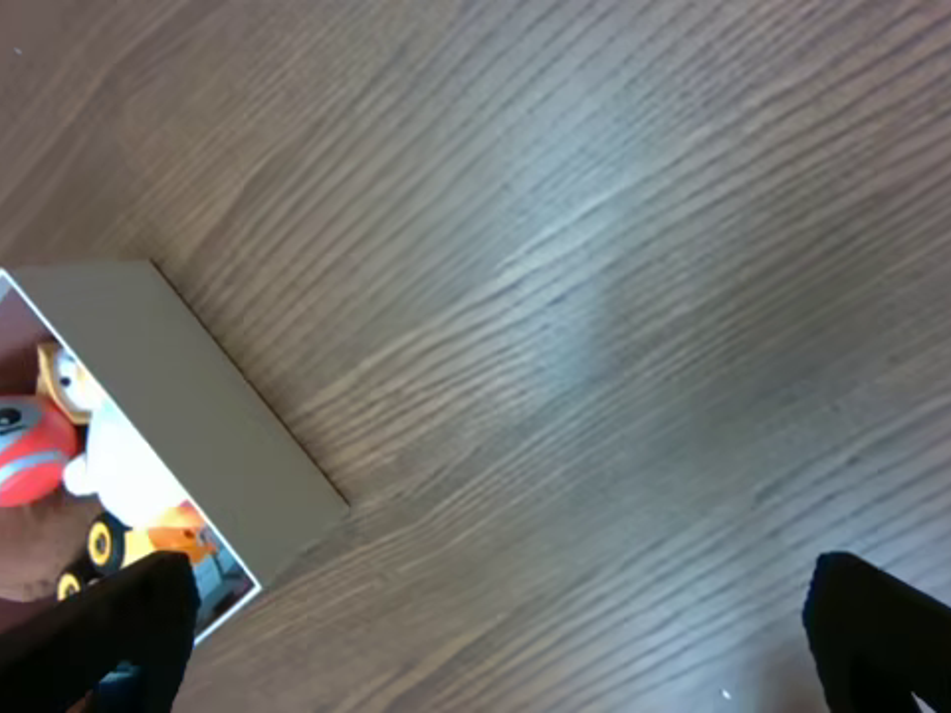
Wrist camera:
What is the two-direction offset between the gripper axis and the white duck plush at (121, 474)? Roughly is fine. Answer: 19 centimetres left, 12 centimetres down.
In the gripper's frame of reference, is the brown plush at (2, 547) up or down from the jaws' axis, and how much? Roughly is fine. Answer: 17 centimetres down.
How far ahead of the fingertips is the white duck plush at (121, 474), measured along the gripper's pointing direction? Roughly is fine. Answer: 20 centimetres.
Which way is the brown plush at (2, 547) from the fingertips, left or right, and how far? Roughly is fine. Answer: 27 centimetres left.
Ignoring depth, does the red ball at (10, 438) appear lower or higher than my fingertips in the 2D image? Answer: Higher.
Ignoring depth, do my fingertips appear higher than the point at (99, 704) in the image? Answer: Yes.
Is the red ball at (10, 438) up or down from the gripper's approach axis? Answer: Down.
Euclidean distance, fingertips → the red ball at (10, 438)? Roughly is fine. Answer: 34 centimetres.
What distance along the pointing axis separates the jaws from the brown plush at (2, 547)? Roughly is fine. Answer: 20 centimetres.
